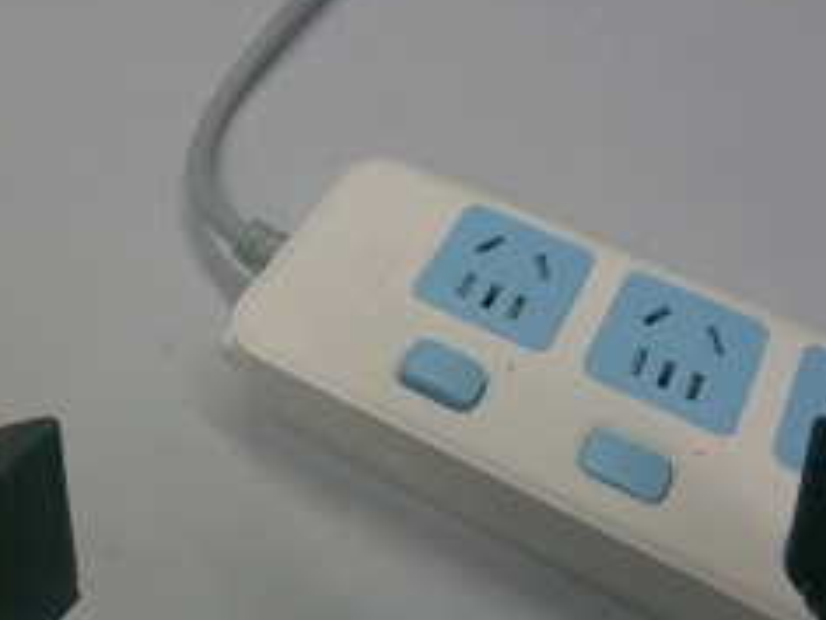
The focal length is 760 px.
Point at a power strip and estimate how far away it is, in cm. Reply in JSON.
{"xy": [589, 401], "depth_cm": 16.2}
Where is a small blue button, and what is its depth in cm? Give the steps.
Pixel: (442, 373)
Edge pixels: (408, 357), (480, 393)
Size in the image = √((480 - 408)² + (393 - 357)²) = 80 px
True size ≈ 1.7 cm
Distance from the camera = focal length × true size / size in the image = 760 × 1.7 / 80 = 16.1 cm
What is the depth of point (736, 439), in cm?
15.8
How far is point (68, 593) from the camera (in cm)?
9.0
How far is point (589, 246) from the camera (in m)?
0.186
